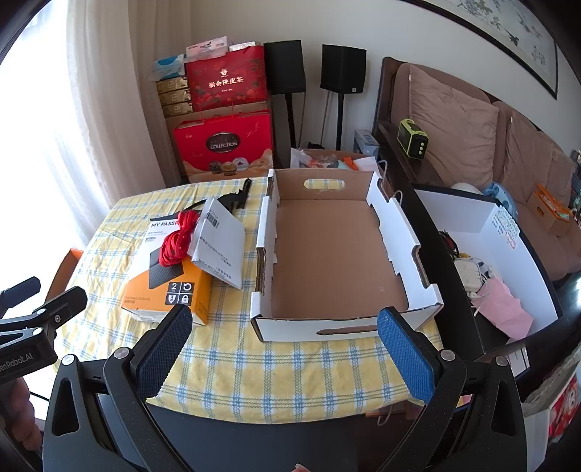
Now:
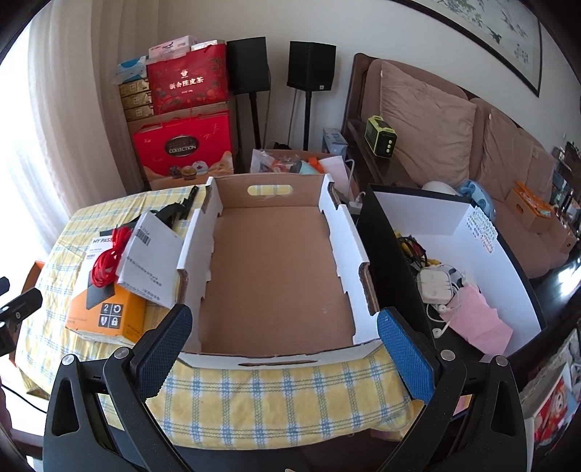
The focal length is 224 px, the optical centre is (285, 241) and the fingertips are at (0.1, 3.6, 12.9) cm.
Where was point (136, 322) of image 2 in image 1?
[204, 301]
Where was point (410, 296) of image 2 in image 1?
[452, 278]
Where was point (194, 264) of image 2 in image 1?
[268, 245]
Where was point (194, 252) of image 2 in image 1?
[267, 234]
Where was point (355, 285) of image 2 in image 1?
[408, 265]
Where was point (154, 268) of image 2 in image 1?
[223, 250]
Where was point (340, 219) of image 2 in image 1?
[391, 211]
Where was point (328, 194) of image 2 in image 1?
[377, 189]
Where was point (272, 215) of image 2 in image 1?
[325, 207]
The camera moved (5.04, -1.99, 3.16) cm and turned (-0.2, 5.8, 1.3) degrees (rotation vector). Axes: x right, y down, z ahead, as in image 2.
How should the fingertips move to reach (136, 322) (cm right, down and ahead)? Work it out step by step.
Match in image 1: (204, 301)
Lens distortion: too large to triangulate
Estimated depth ≈ 19.2 cm
Right of the camera ≈ -16.1 cm
Down from the camera ≈ 8.8 cm
From the fingertips = (right, down, depth) - fingertips = (-16.1, 8.8, 19.2) - (0.1, 3.6, 12.9) = (-16.2, 5.2, 6.3) cm
Between the fingers? no
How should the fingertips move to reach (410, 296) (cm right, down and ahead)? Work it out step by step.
Match in image 1: (452, 278)
Lens distortion: noticeable, but triangulation still works here
Corrected for the turn = (452, 278) rotated by (0.2, -5.8, -1.3) degrees = (420, 271)
Parallax in y = 271 - 296 = -25 px
Pixels from centre = 271 - 241 = 30 px
Depth = (focal length * move down - pixels from centre * move ahead) / parallax = (224 * (-1.99) - 30 * 3.16) / (-25) = (-445.76 - 94.8) / (-25) = -540.56 / (-25) = 21.6 cm
Right of the camera ≈ 13.9 cm
Down from the camera ≈ 6.1 cm
From the fingertips = (right, down, depth) - fingertips = (13.9, 6.1, 21.6) - (0.1, 3.6, 12.9) = (13.8, 2.5, 8.7) cm
Between the fingers? no
